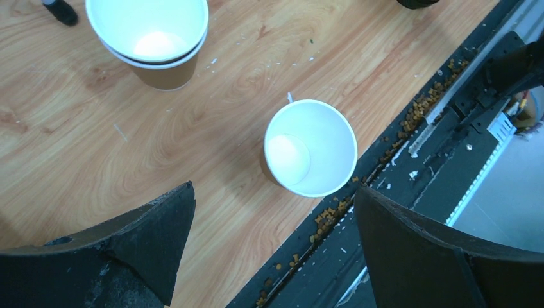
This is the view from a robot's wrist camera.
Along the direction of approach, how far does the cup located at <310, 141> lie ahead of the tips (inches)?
5.4

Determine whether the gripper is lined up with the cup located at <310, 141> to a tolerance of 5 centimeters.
Nope.

